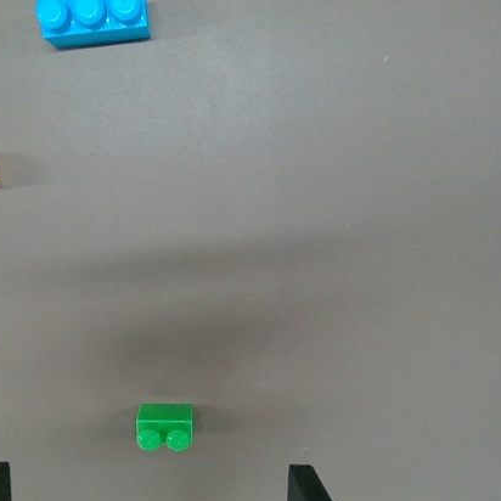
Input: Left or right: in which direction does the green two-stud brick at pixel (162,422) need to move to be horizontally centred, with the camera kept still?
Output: Right
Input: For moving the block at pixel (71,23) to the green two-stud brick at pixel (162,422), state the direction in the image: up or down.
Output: Down
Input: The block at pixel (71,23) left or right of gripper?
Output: Left
